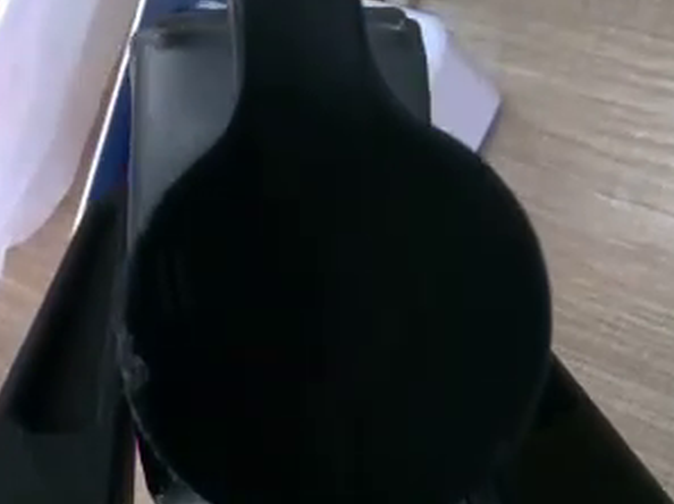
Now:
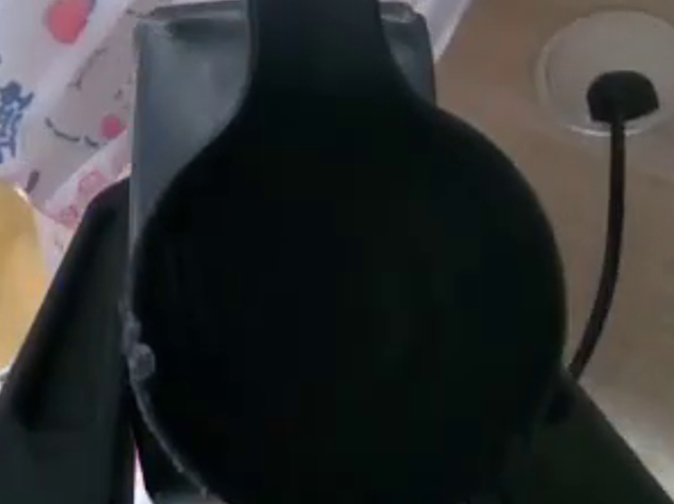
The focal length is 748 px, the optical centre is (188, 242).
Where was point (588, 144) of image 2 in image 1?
out of view
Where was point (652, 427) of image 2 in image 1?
out of view
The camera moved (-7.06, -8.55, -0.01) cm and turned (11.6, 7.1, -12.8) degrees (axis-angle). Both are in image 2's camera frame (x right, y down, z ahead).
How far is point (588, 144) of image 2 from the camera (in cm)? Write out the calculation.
In image 1: out of view, so can't triangulate
Depth ≈ 29.5 cm
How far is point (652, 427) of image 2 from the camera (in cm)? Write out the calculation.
In image 1: out of view, so can't triangulate
Depth ≈ 25.0 cm
